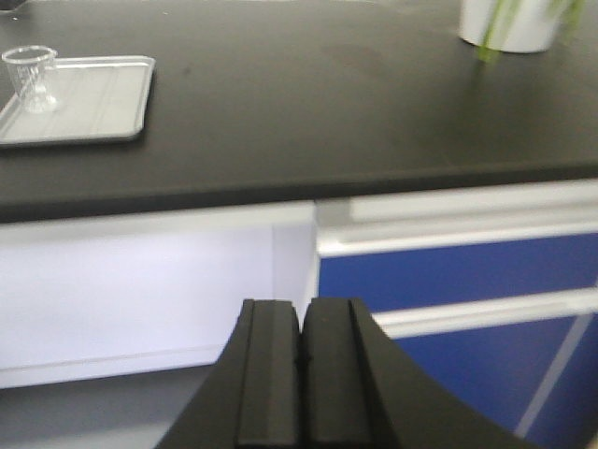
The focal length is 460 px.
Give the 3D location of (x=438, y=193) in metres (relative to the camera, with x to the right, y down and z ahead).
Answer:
(0.143, -0.018, 0.474)

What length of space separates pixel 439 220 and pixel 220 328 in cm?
74.7

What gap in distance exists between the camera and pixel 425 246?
1.706ft

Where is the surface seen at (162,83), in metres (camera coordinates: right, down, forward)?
(-0.179, -0.166, 0.606)

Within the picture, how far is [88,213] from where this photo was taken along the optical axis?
1.367 feet

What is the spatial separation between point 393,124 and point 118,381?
0.933 m

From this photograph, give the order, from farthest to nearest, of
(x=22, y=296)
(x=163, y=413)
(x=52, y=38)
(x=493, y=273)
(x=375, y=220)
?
(x=163, y=413)
(x=22, y=296)
(x=52, y=38)
(x=493, y=273)
(x=375, y=220)

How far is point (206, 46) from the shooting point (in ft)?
2.430

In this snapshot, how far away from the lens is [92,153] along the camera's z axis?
1.510ft

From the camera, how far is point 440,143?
1.652 ft

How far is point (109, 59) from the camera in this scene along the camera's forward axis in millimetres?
655

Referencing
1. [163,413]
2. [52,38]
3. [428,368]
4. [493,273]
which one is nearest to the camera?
[493,273]

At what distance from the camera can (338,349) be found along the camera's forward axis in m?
0.103

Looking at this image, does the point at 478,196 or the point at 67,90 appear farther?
the point at 67,90

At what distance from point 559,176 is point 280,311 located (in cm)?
46.8

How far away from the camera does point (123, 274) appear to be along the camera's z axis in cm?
96.2

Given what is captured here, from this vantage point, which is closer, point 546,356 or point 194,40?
point 546,356

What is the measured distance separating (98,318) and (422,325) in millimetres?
735

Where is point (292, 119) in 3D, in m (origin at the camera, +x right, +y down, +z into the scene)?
(-0.007, -0.107, 0.538)

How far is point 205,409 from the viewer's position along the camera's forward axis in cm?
7.8

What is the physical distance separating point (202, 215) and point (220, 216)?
0.017 metres

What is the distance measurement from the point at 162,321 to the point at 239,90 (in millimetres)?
659

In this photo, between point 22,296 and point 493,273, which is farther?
point 22,296
